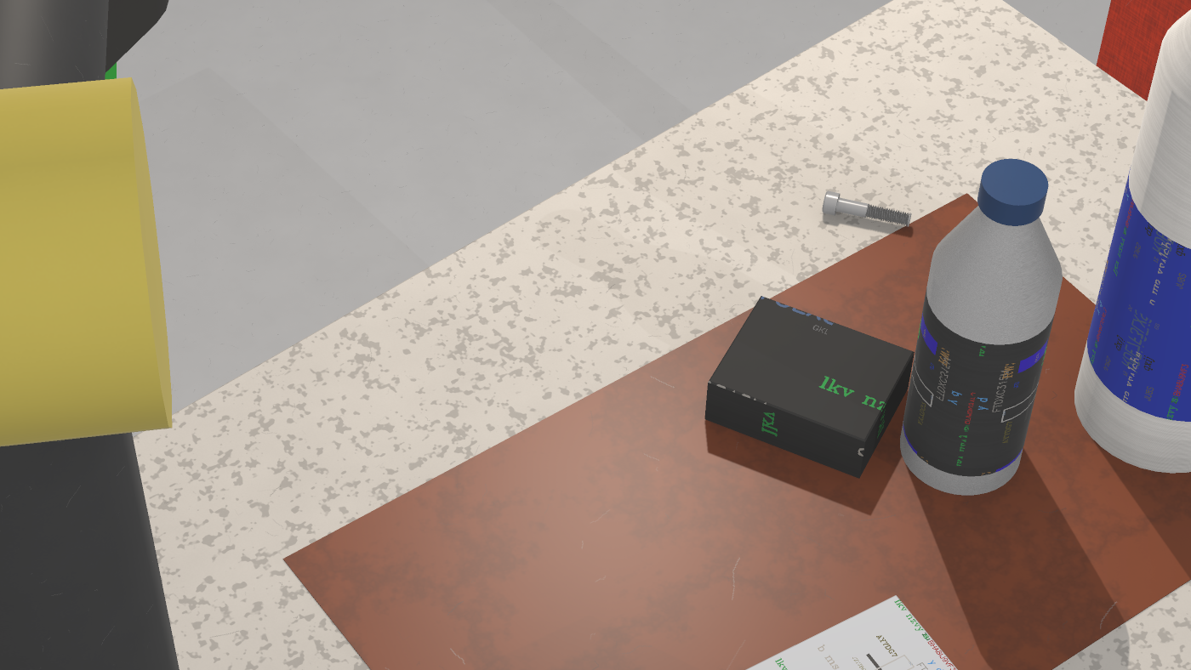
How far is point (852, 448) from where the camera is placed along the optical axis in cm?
123.9

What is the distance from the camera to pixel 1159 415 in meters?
1.23

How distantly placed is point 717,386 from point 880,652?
24.8 cm

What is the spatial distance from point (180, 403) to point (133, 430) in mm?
1507

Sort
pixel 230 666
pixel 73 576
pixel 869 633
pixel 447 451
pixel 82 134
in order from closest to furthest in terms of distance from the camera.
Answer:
pixel 82 134
pixel 73 576
pixel 869 633
pixel 230 666
pixel 447 451

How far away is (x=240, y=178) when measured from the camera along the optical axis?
2.29 meters

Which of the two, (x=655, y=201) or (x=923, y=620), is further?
(x=655, y=201)

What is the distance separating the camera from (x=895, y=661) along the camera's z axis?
103.4 cm

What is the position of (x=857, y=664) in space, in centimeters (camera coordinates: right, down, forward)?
(10.7, 13.5, 103.3)

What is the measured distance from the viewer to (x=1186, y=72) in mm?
1101

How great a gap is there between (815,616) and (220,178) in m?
1.21

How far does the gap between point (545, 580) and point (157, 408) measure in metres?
0.61

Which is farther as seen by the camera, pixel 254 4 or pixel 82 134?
pixel 254 4

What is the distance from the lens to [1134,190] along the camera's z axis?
1166 mm

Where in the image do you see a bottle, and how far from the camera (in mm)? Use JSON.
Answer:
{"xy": [983, 337], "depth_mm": 1163}

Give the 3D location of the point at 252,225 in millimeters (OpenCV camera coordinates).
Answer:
(-307, -98, 2250)

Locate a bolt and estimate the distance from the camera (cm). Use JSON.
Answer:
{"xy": [862, 209], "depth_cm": 136.8}

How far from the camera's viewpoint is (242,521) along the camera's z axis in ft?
4.03

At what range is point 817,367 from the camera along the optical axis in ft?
4.14
